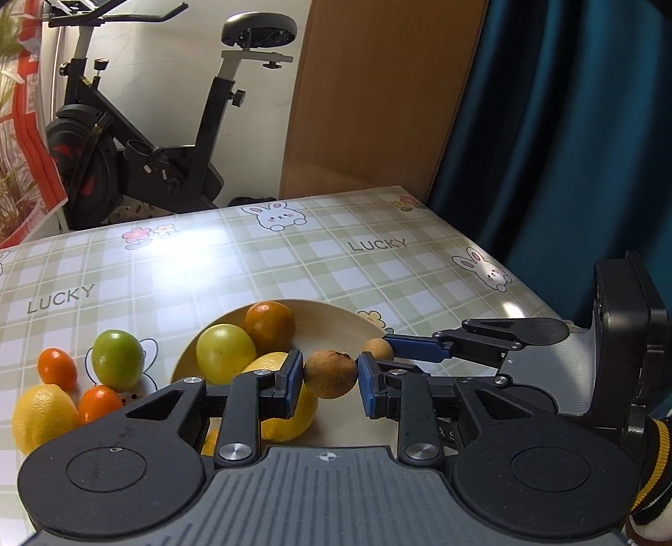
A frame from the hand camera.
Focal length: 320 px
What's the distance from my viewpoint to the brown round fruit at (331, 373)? about 5.6in
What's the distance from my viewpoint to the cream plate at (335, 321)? about 10.9in
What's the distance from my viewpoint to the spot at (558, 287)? about 16.4in
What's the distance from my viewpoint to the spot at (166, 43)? about 33.1in
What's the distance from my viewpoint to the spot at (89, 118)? about 28.1in
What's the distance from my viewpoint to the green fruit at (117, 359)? about 7.2in
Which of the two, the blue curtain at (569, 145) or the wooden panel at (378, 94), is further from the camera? the wooden panel
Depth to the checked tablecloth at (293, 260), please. about 14.4in
